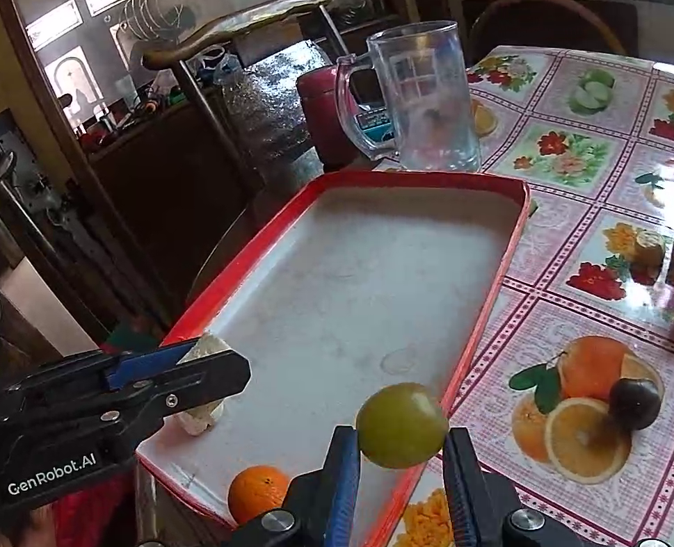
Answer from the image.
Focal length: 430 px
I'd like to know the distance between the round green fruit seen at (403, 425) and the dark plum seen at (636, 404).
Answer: 5.1 in.
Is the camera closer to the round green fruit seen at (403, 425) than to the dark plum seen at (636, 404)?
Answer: Yes.
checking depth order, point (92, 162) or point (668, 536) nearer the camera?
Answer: Point (668, 536).
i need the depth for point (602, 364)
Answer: 7.8 in.
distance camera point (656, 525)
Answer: 4.9 in.
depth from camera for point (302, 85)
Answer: 20.7 in.
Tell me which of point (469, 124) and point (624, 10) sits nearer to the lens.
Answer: Point (469, 124).
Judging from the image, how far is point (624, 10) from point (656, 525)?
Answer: 67.3 in.
